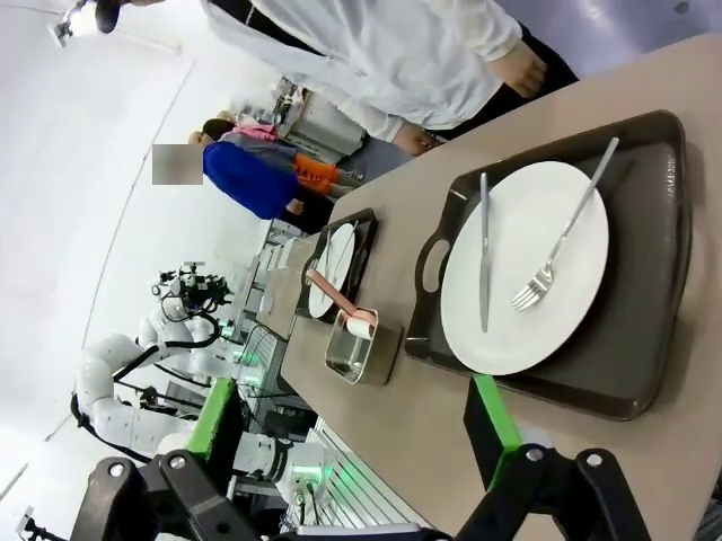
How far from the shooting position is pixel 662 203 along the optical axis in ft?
1.010

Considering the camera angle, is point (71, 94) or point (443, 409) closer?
point (443, 409)

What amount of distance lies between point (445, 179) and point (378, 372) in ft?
1.166

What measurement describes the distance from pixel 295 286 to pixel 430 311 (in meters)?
1.730

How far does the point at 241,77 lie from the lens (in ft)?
14.846

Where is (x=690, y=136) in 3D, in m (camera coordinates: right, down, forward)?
(0.319, -0.136, 0.288)

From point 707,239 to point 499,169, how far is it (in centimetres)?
31.5

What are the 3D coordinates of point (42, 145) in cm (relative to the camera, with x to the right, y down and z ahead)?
(-375.1, -154.2, 357.5)

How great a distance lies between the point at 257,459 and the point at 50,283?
430.2 centimetres

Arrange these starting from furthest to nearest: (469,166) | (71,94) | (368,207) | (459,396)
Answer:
(71,94) > (368,207) > (469,166) > (459,396)

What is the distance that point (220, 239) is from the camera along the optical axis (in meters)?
4.572

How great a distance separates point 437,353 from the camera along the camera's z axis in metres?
0.556

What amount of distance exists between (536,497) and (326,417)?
0.779 metres

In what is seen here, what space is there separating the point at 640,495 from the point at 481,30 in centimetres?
66.1

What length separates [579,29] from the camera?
64.06 inches

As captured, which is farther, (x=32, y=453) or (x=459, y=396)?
(x=32, y=453)

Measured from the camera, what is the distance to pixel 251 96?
15.077 feet

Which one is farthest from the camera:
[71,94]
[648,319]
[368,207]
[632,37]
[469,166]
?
[71,94]

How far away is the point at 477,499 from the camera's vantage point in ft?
1.297

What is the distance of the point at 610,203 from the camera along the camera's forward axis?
1.201 ft

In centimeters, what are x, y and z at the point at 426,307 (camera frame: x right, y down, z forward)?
(9.6, 4.4, 60.0)

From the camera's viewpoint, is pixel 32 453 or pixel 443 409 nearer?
pixel 443 409

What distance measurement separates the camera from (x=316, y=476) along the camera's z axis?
102.1 centimetres
